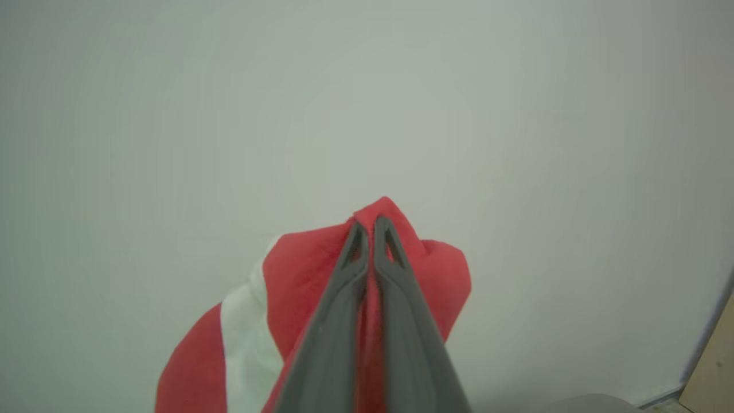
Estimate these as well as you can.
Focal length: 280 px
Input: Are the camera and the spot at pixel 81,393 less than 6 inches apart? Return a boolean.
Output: False
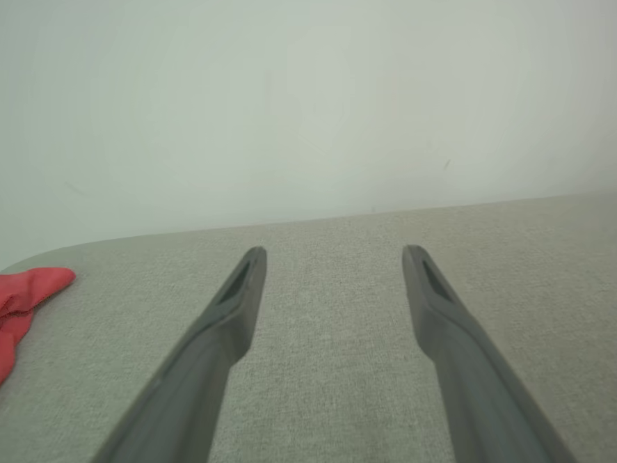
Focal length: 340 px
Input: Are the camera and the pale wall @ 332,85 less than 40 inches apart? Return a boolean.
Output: True
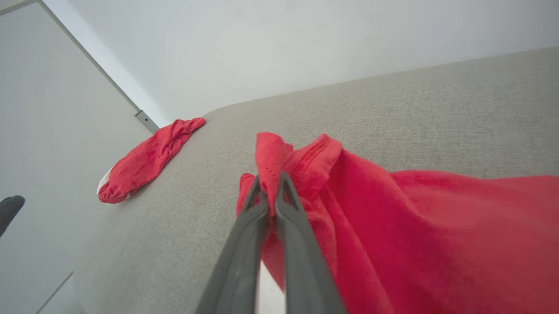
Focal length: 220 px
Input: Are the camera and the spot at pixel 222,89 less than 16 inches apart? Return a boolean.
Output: False
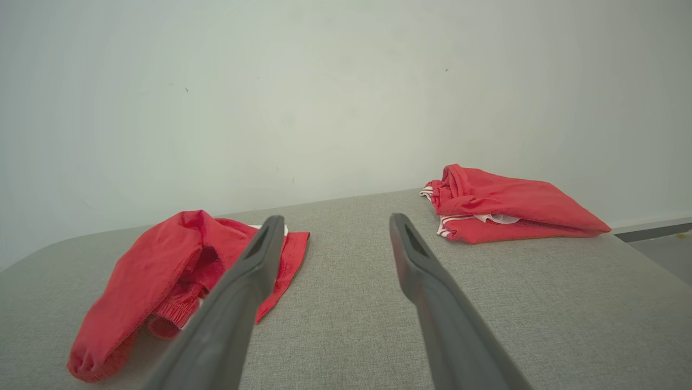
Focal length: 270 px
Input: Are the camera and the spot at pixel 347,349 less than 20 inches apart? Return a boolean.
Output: True
